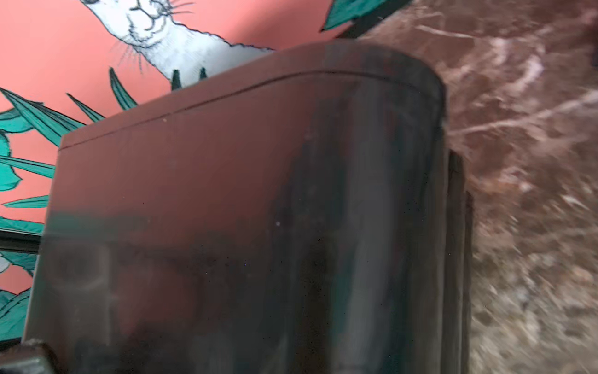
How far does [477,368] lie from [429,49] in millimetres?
213

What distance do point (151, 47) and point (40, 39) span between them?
96 millimetres

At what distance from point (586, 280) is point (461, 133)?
0.11 m

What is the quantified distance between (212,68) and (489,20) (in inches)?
9.57

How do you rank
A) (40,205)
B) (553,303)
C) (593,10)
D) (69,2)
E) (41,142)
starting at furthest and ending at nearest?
(40,205) → (41,142) → (69,2) → (593,10) → (553,303)

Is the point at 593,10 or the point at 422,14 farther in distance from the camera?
the point at 422,14

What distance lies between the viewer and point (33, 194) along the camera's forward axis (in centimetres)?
44.1

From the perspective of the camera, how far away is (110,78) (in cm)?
31.6

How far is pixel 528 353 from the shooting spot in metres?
0.19

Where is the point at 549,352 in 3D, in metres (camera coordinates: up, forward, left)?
(-0.087, 0.184, -0.139)

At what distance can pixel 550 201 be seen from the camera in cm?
20.3

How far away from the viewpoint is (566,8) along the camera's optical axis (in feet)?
0.74

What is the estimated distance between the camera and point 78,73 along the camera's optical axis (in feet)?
0.99

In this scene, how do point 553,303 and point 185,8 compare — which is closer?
point 553,303

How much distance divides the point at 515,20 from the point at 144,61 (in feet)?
1.02

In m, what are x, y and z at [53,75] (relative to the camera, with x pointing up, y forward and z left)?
(0.105, 0.296, 0.250)

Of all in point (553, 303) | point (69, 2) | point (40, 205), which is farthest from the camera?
point (40, 205)

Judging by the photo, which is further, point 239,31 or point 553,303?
point 239,31

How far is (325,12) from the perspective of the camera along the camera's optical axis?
0.31 m

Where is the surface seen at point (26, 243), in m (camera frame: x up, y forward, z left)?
(-0.102, 0.537, 0.534)

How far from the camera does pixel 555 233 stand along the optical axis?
0.20 metres

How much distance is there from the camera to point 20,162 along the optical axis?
378 mm

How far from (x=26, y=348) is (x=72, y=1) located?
10.64 inches
